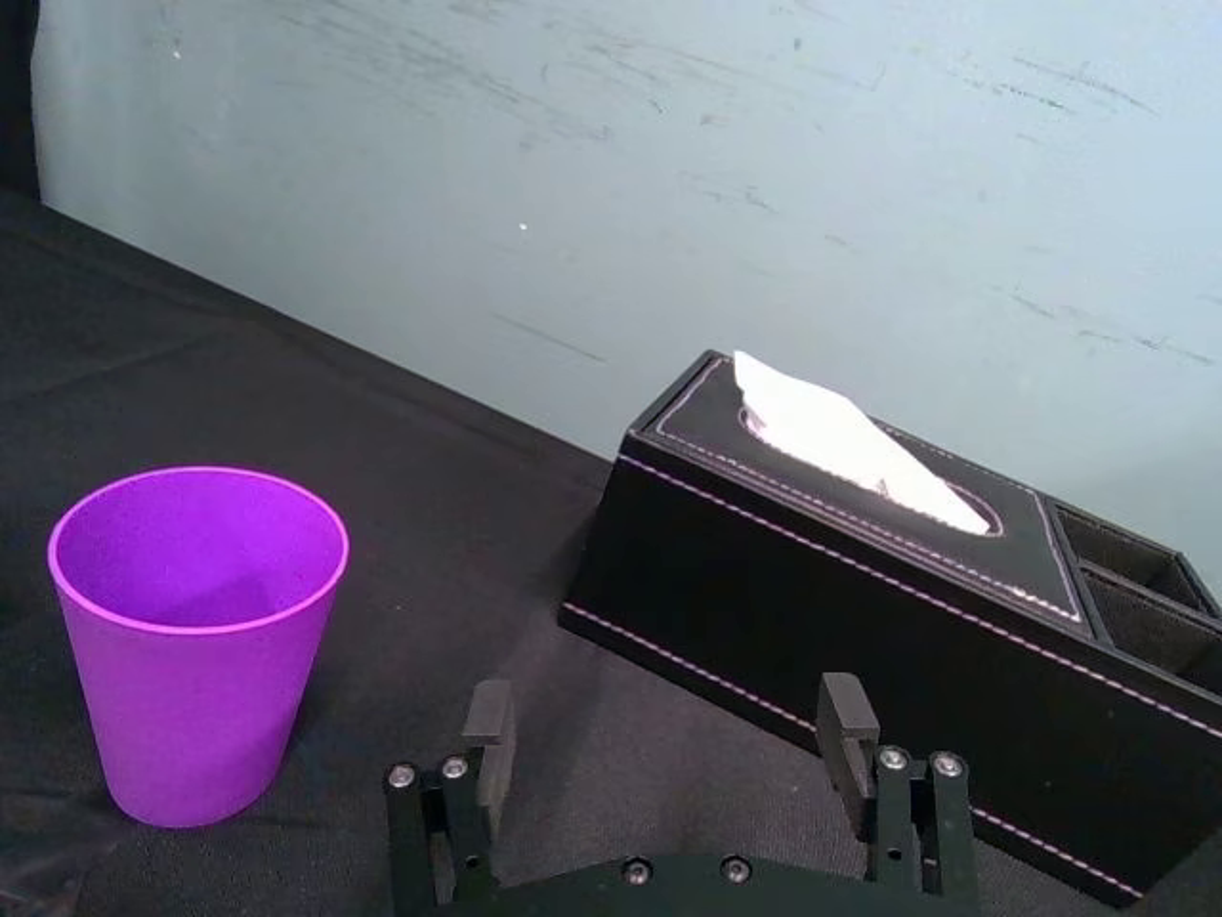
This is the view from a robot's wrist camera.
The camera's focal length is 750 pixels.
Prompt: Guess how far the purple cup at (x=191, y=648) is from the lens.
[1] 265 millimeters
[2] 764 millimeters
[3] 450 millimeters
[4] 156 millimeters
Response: [4] 156 millimeters

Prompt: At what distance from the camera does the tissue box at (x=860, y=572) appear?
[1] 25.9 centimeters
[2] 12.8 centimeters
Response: [1] 25.9 centimeters

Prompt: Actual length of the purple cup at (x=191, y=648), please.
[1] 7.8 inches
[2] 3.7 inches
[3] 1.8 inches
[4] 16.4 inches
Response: [2] 3.7 inches

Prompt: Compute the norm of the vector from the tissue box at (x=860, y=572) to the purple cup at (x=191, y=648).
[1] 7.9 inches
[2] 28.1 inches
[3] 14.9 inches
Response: [1] 7.9 inches

